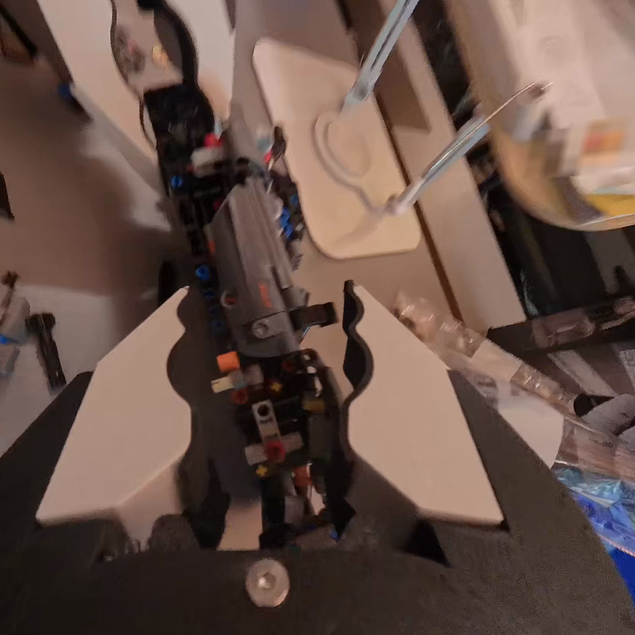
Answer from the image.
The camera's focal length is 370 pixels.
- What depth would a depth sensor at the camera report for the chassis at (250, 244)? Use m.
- roughly 0.146 m
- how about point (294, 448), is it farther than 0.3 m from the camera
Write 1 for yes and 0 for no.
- 0
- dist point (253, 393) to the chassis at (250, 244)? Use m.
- roughly 0.060 m
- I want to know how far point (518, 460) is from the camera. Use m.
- roughly 0.076 m
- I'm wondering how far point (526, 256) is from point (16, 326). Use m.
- roughly 1.329 m
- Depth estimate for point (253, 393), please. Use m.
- roughly 0.149 m
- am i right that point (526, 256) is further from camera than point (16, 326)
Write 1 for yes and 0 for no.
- 1
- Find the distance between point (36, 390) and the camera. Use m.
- roughly 0.176 m
